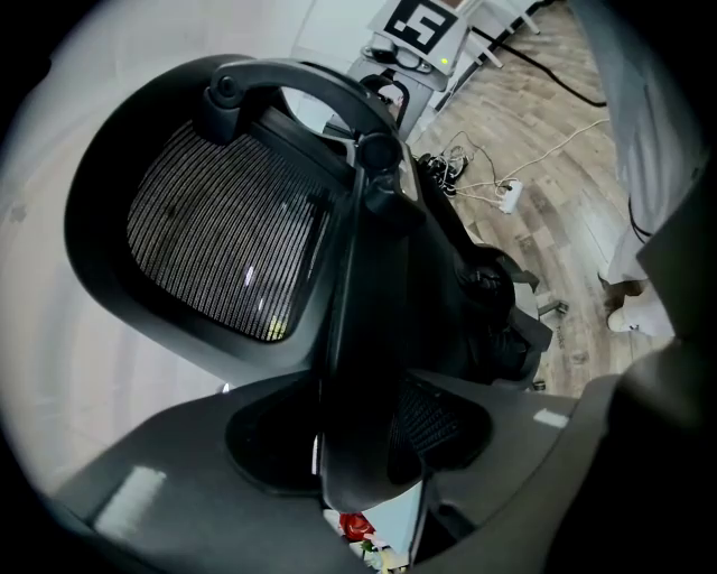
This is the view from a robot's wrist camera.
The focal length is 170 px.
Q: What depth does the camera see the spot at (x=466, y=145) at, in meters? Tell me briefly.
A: It's roughly 1.15 meters from the lens.
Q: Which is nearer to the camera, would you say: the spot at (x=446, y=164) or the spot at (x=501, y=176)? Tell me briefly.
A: The spot at (x=501, y=176) is the nearer one.
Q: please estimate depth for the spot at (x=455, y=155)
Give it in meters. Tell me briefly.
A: 1.28 meters, roughly.
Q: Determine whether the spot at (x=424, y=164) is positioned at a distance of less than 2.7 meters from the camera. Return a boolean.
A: True
